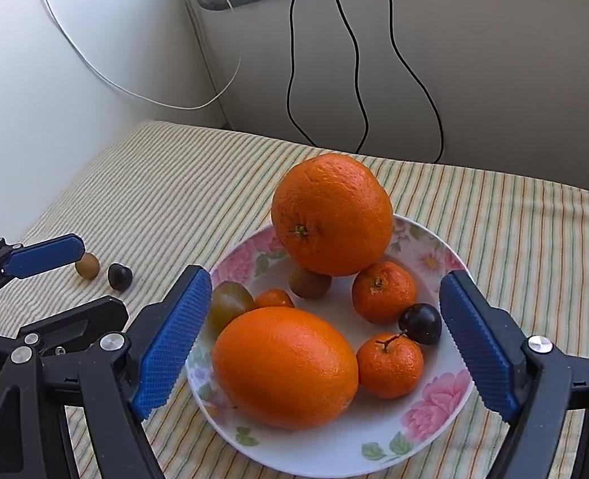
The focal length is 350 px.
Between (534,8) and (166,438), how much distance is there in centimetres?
49.7

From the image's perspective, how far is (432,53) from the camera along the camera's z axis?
0.337 meters

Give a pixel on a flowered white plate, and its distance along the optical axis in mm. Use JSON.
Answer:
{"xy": [433, 411], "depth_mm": 154}

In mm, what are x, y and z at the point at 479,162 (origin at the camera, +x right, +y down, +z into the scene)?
(261, -101, 431)

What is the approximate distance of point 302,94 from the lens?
473mm

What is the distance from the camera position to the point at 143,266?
1.001 ft

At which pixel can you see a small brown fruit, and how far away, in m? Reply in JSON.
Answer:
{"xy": [87, 265], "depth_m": 0.294}

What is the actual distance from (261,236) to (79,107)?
1.168 feet

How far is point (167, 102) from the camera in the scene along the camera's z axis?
0.515 meters

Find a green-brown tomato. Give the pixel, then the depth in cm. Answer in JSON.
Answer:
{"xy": [229, 302], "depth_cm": 20.8}

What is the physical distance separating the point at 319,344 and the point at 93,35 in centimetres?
48.0

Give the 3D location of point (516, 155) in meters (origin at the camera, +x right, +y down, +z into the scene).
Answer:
(0.297, -0.103, 0.384)

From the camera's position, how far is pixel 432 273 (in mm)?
206

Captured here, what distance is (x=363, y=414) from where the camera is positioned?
0.176 meters

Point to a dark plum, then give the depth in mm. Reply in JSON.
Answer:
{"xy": [120, 277], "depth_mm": 283}

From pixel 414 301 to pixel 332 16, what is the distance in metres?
0.343

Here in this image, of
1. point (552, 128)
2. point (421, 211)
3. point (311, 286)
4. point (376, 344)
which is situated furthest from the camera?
point (552, 128)

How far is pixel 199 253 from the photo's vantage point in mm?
298

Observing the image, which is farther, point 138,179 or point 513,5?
point 138,179

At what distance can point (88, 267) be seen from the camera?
0.967 feet

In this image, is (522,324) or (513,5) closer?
(522,324)
